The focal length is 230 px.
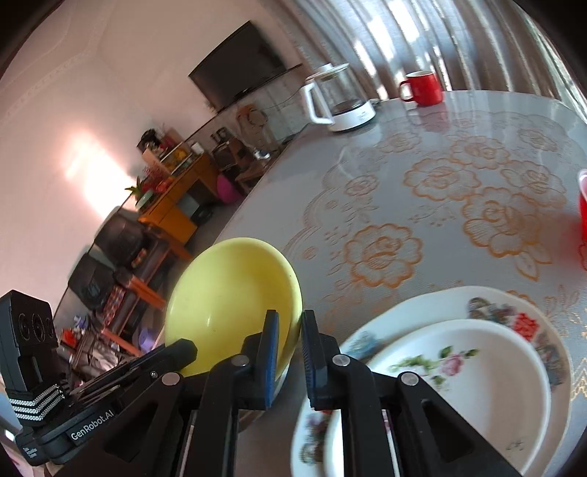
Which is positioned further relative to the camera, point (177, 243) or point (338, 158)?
point (177, 243)

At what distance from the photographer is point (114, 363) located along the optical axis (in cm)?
177.8

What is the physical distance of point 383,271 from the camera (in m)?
0.215

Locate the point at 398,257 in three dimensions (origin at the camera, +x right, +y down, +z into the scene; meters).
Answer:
(0.115, 0.001, 0.216)

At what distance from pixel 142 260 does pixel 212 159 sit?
1557mm

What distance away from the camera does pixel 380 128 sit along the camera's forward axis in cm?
42.0

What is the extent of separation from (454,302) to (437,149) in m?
0.295

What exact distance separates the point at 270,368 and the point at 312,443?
0.091 m

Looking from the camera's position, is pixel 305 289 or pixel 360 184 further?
pixel 360 184

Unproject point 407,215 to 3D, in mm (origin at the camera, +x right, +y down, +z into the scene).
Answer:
(144, -50, 243)

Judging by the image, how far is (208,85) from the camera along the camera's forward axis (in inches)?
68.42

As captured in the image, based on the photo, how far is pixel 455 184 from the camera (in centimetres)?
22.6

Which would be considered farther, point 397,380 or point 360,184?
point 360,184

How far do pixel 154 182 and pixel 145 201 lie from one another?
0.314 metres

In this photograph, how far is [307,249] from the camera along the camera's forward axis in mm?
295

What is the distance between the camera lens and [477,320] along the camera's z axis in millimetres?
104

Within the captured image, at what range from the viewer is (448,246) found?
0.189 metres

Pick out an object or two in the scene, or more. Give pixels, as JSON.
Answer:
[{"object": "white flowered bowl", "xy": [477, 367]}, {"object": "flowered plate", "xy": [495, 305]}]
